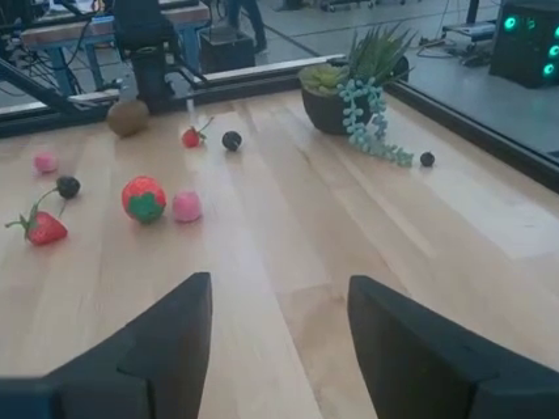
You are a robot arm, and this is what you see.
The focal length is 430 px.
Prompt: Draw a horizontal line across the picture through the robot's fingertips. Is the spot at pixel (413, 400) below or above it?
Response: Below

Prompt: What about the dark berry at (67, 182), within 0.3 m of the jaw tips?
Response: Nope

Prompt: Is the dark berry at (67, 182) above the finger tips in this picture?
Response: Yep

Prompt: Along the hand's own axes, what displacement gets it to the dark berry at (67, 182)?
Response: Left 0.202 m, down 0.057 m, forward 0.365 m

